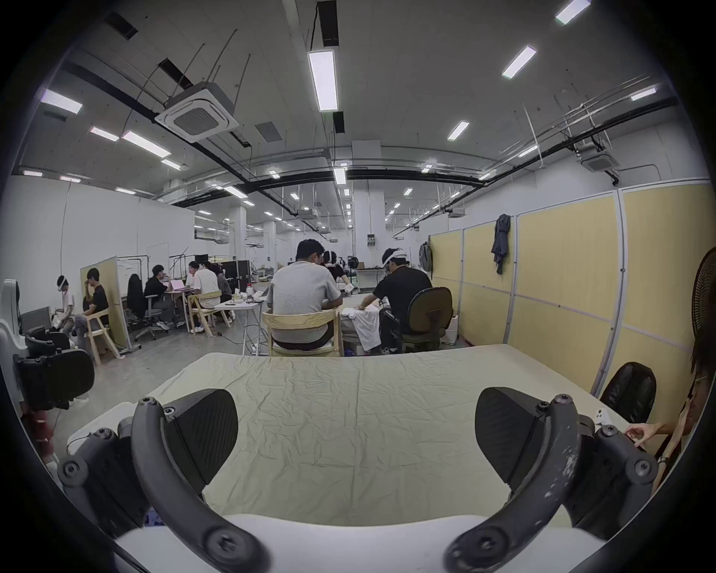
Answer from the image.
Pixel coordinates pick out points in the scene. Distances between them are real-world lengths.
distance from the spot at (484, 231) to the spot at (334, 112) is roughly 534.6 centimetres
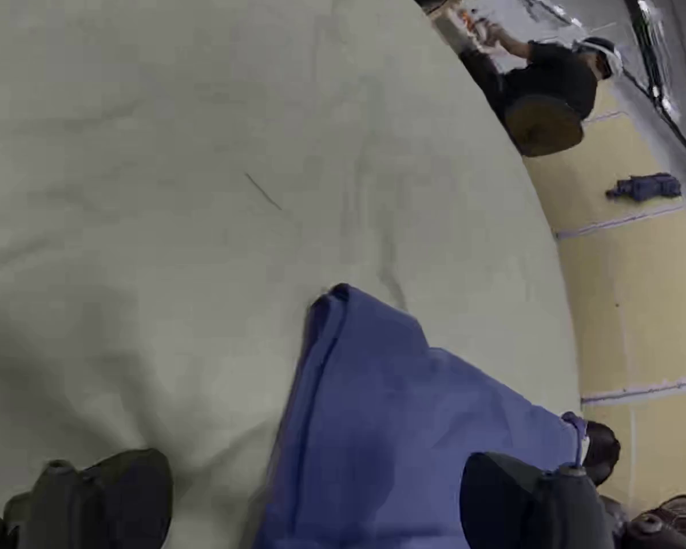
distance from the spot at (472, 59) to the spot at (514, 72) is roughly 25.5 centimetres
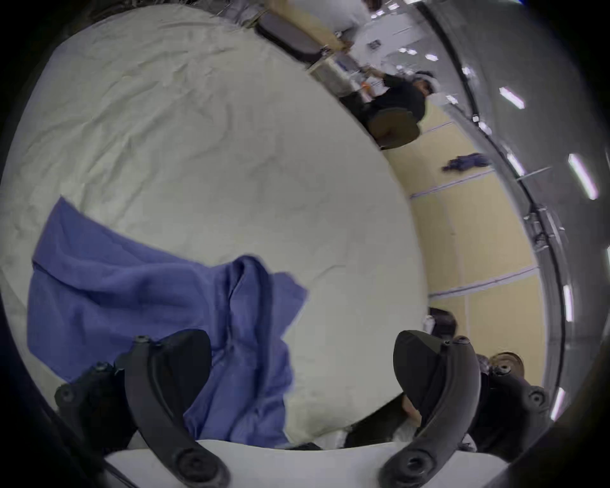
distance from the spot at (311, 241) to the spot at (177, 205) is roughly 19.5 centimetres
